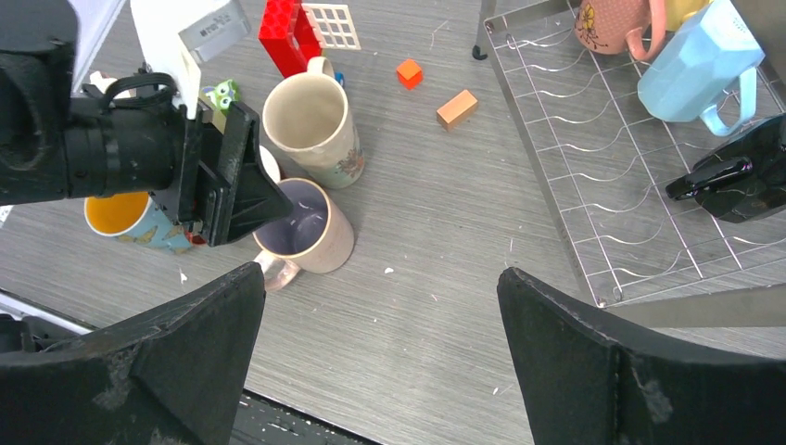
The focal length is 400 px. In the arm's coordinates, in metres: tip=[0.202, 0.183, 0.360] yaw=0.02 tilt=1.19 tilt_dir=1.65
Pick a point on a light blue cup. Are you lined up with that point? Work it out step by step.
Light blue cup: pixel (711, 57)
Spot straight below the gripper: (429, 330)
Error right in the picture ~ 0.277 m
Error up in the picture ~ 0.233 m
Picture right, in the arm's axes = (cos(yaw), sin(yaw)) = (cos(0.02), sin(0.02)) = (1.000, 0.020)
Picture up, in the arm's axes = (-sin(yaw), cos(yaw)) = (-0.020, 1.000)
Move = error right * picture right + error up * picture up = 0.277 * (1.000, 0.020) + 0.233 * (-0.020, 1.000) = (0.272, 0.239) m
Goal = tip + move = (0.202, 0.183) + (0.272, 0.239) = (0.474, 0.422) m
Distance to move = sqrt(0.272**2 + 0.239**2) = 0.362 m
Lined up (within 0.02 m)? 0.362 >= 0.02, so no
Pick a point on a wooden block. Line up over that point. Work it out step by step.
Wooden block: pixel (457, 110)
Spot straight below the gripper: (429, 330)
Error right in the picture ~ 0.047 m
Error up in the picture ~ 0.274 m
Picture right, in the arm's axes = (cos(yaw), sin(yaw)) = (cos(0.02), sin(0.02)) = (1.000, 0.020)
Picture up, in the arm's axes = (-sin(yaw), cos(yaw)) = (-0.020, 1.000)
Move = error right * picture right + error up * picture up = 0.047 * (1.000, 0.020) + 0.274 * (-0.020, 1.000) = (0.042, 0.275) m
Goal = tip + move = (0.202, 0.183) + (0.042, 0.275) = (0.244, 0.458) m
Distance to move = sqrt(0.042**2 + 0.275**2) = 0.278 m
Lined up before the move (within 0.02 m)? 0.278 >= 0.02, so no
